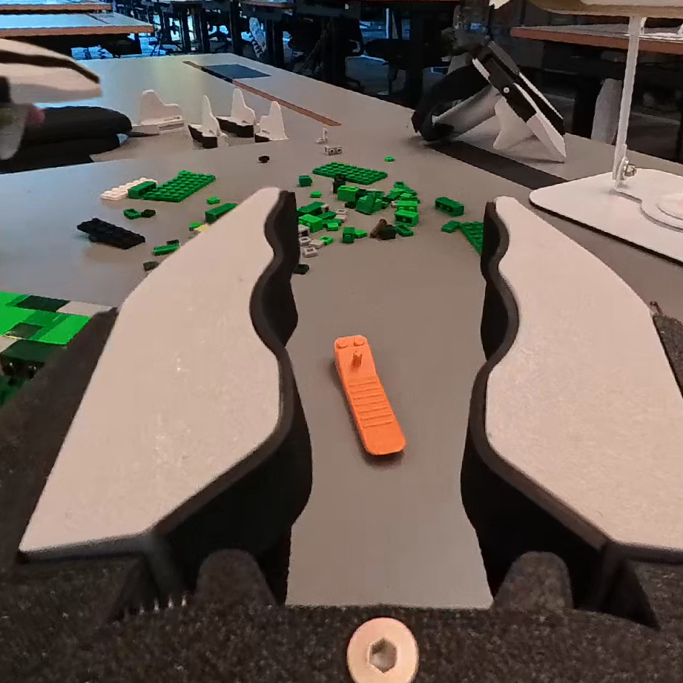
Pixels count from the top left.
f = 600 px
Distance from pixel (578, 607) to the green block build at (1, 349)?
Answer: roughly 0.177 metres
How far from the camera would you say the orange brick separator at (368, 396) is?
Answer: roughly 0.259 metres
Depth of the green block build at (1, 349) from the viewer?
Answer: roughly 0.190 metres
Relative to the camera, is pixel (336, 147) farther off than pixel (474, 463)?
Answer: yep
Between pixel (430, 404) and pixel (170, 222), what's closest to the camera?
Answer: pixel (430, 404)
